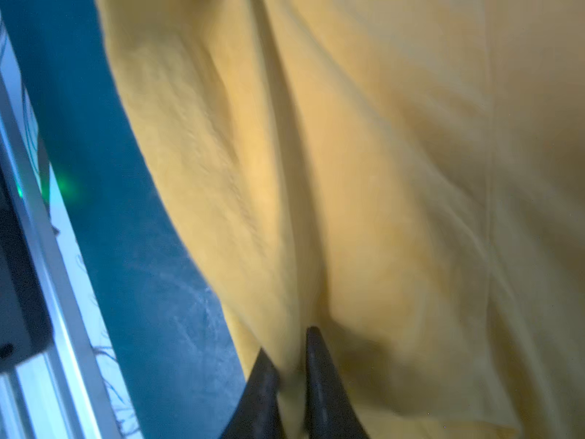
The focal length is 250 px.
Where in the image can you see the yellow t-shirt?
[390, 190]

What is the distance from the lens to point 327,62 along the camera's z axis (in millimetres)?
101

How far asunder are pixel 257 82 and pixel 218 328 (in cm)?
11.4

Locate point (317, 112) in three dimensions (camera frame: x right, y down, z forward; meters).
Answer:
(0.011, -0.043, 0.103)

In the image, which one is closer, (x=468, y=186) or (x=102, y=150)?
(x=468, y=186)

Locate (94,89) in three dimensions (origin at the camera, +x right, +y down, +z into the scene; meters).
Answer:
(-0.119, -0.073, 0.140)

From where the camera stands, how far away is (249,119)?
10.0 centimetres

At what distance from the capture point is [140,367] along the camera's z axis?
0.136m

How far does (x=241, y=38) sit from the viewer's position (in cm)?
9.8

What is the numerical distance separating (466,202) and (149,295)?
160 mm

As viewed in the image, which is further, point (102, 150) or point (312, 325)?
point (102, 150)

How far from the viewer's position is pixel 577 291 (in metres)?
0.099

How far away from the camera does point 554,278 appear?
10.0 centimetres

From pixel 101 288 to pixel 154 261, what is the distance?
0.120ft

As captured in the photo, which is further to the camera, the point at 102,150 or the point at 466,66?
the point at 102,150

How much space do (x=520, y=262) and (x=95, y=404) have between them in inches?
8.70

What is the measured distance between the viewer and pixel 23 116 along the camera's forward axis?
0.147 meters

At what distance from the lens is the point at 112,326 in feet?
0.454
